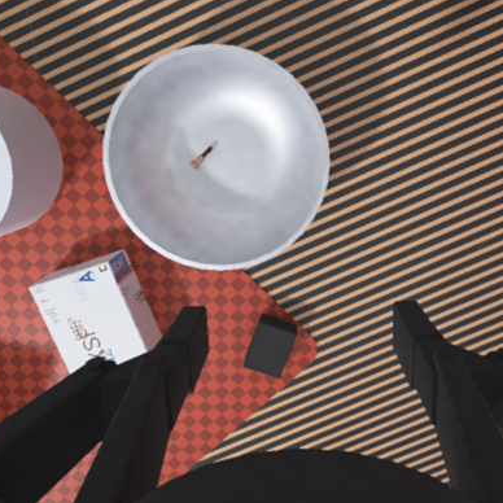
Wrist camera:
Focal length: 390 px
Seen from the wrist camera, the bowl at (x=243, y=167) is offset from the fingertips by 3.6 cm to the left.
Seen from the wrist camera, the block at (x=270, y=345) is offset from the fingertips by 1.9 cm to the left.
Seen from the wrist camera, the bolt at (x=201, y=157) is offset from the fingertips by 6.2 cm to the left.
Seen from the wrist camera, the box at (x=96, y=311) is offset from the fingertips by 12.7 cm to the left.
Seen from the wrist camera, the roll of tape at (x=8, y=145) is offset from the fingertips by 15.4 cm to the left.
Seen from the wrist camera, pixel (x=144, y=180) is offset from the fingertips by 9.5 cm to the left.
